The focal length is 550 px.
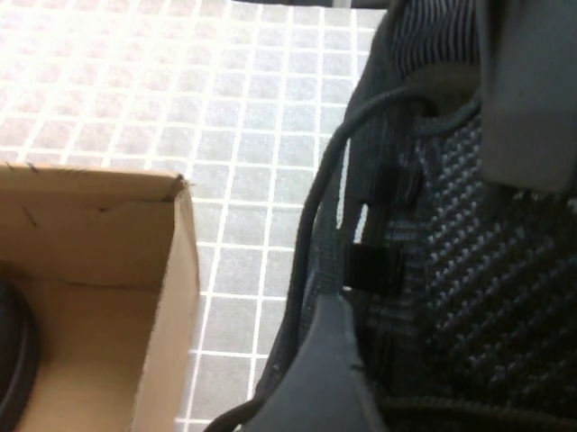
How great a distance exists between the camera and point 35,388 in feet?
1.176

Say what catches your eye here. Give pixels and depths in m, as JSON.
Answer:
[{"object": "box wall", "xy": [181, 271], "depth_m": 0.323}]

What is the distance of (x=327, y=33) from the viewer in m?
0.664

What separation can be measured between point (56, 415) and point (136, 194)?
151 millimetres

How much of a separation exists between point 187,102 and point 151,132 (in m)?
0.058

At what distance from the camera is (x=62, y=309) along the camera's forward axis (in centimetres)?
39.4

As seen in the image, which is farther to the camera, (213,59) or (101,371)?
(213,59)

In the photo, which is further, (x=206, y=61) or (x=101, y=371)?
(x=206, y=61)

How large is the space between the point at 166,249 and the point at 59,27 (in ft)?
1.402

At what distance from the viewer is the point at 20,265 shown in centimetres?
38.4

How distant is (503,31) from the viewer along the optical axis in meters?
0.109

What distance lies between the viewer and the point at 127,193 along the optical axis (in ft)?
1.064

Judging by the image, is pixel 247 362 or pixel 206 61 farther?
pixel 206 61

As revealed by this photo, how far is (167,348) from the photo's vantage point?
0.298 m

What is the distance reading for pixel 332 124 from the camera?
1.836 ft

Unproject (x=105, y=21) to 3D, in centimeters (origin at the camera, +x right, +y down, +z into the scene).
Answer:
(-21.7, -25.1, 66.7)

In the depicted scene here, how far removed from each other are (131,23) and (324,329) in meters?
0.654

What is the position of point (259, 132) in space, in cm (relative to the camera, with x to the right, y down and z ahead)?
(-2.7, -9.6, 54.9)
